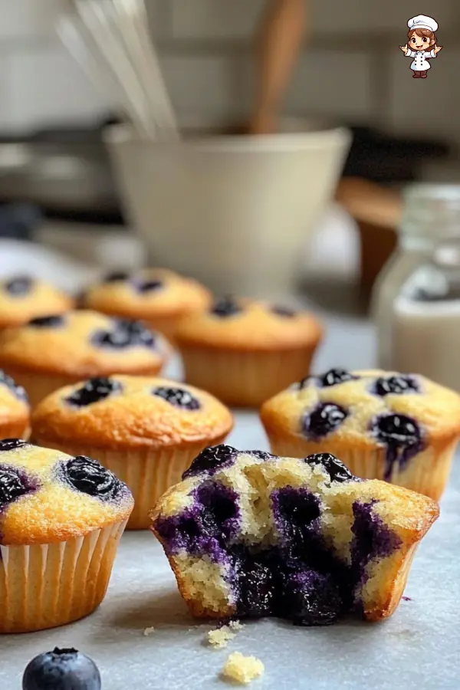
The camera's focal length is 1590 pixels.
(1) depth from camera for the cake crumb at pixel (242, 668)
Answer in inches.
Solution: 15.2 in
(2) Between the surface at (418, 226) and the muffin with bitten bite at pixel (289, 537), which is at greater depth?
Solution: the surface at (418, 226)
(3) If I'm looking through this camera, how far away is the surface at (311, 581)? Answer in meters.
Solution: 0.412 m
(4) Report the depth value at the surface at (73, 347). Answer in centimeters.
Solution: 54.6 cm
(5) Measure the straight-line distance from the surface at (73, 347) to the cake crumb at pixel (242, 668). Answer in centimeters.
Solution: 18.6 cm
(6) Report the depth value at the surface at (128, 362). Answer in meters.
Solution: 0.546 m
